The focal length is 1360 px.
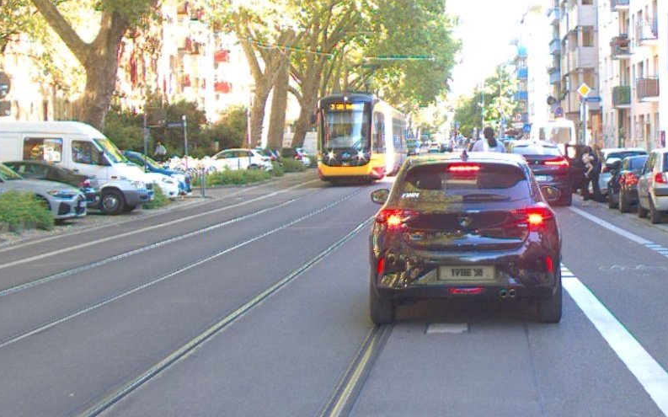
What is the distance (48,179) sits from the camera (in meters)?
34.0

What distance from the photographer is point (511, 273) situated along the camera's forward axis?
36.7 feet

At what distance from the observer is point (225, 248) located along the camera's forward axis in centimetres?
2150

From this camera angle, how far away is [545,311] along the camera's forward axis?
38.6 ft

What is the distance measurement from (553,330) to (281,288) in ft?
15.1

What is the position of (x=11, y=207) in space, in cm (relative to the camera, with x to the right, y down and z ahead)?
(-664, -3, 2924)

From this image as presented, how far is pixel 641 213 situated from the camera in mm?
29608

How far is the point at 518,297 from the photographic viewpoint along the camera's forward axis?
1149cm

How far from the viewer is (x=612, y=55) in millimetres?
74427

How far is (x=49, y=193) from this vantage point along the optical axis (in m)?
32.9

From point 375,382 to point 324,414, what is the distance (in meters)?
1.02

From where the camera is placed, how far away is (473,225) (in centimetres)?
1121

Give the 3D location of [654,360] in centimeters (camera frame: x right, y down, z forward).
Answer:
(230, 105, 968)

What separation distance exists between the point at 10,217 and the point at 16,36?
32927mm

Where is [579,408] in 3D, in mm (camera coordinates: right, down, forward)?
(1441, 1132, 7971)

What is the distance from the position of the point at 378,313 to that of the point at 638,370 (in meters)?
2.84
